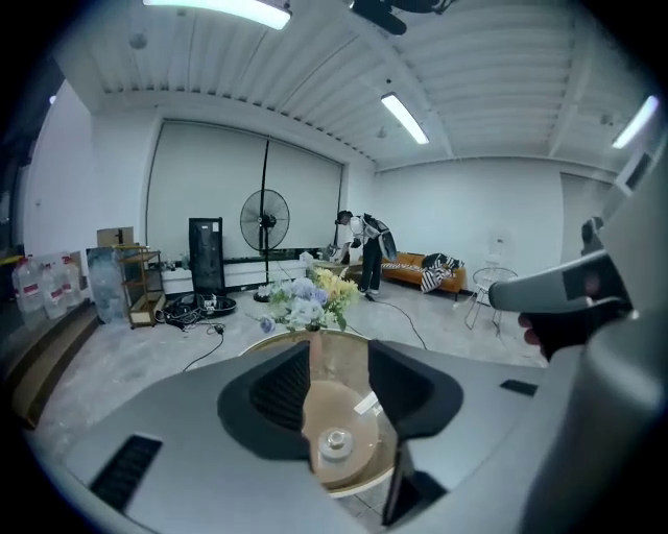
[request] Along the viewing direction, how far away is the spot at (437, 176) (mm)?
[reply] 2631 mm.
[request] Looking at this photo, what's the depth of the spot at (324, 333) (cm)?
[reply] 65.6 cm.
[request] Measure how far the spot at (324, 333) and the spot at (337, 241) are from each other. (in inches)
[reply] 116.5 in.
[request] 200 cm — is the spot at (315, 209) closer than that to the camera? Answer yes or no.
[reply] No.
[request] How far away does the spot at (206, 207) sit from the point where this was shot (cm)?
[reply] 174.6 cm.
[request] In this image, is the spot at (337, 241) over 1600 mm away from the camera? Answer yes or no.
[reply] Yes.
